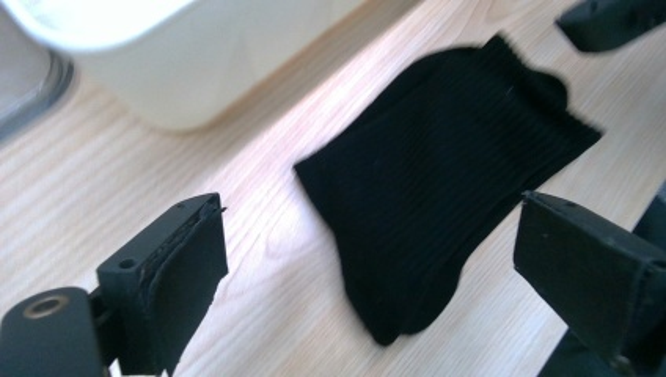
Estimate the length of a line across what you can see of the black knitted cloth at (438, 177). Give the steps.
Physical size ≈ 9.2 cm
Opposite edges: (373, 102), (487, 233)
Size in the image = sqrt((487 - 373)^2 + (233 - 102)^2) = 174 px
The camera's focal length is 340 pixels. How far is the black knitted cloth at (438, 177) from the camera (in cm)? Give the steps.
Depth = focal length * physical size / size in the image = 340 * 9.2 / 174 = 18.0 cm
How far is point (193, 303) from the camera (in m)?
0.079
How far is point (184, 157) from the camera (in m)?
0.179
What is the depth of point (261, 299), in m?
0.160
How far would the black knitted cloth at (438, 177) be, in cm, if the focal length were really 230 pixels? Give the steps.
Depth = focal length * physical size / size in the image = 230 * 9.2 / 174 = 12.2 cm
